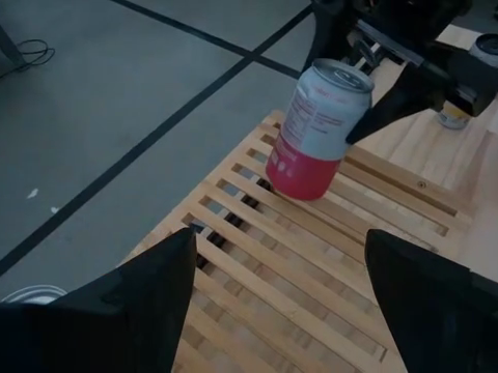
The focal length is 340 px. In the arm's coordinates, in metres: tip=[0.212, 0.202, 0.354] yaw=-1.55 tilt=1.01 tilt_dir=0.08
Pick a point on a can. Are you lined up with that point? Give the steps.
Can: at (319, 131)
Where the gripper would land if lowered vertically: (292, 366)
Error right in the picture ~ 0.031 m
Error up in the picture ~ 0.156 m
Picture right, in the arm's axes = (cos(yaw), sin(yaw)) = (cos(-1.55), sin(-1.55)) = (0.021, -1.000)
Picture up, in the arm's axes = (-sin(yaw), cos(yaw)) = (1.000, 0.021)
Move = error right * picture right + error up * picture up = 0.031 * (0.021, -1.000) + 0.156 * (1.000, 0.021) = (0.157, -0.028) m
Goal = tip + move = (0.212, 0.202) + (0.157, -0.028) = (0.369, 0.174) m
Length of the move = sqrt(0.157**2 + (-0.028)**2) = 0.159 m
Lined up (within 0.02 m)? 0.159 >= 0.02, so no
